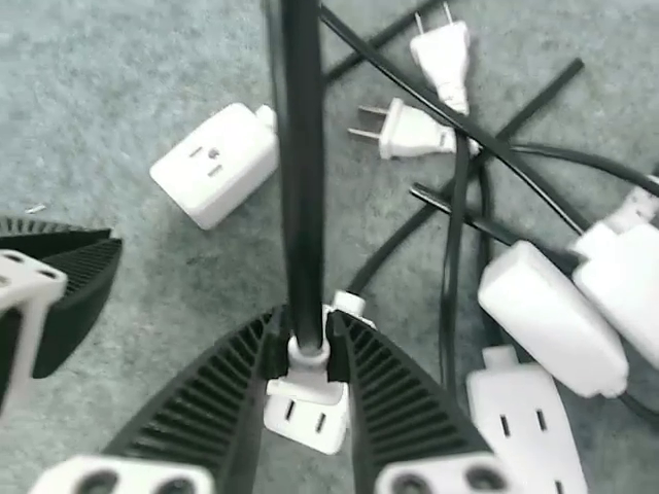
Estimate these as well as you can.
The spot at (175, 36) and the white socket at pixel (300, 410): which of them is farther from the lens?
spot at (175, 36)
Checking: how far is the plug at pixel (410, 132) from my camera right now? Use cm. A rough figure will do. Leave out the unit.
19
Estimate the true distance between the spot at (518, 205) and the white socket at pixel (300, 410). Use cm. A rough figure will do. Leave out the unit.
12
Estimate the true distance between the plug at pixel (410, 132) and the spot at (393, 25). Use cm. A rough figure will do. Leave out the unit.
6
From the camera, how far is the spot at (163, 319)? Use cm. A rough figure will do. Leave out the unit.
20
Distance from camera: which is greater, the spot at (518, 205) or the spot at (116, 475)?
spot at (518, 205)
